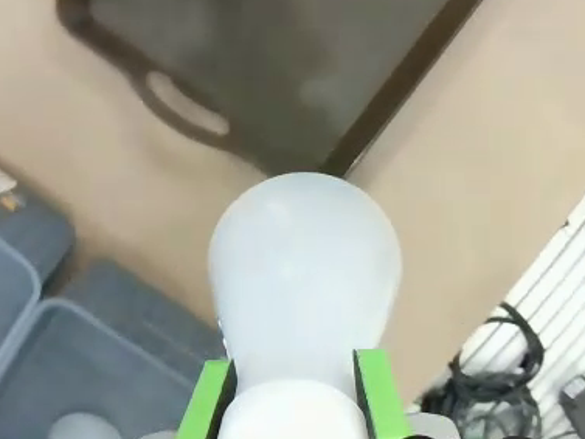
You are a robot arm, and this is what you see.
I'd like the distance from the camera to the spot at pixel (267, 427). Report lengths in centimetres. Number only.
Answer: 12.1
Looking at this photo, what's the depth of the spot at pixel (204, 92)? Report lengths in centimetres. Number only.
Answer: 47.0
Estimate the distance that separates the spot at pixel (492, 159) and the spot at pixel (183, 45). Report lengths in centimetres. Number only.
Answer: 29.7
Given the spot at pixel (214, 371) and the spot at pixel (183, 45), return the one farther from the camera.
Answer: spot at pixel (183, 45)
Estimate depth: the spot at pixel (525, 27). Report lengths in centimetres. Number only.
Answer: 47.2
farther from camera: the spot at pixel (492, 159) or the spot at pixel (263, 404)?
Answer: spot at pixel (492, 159)
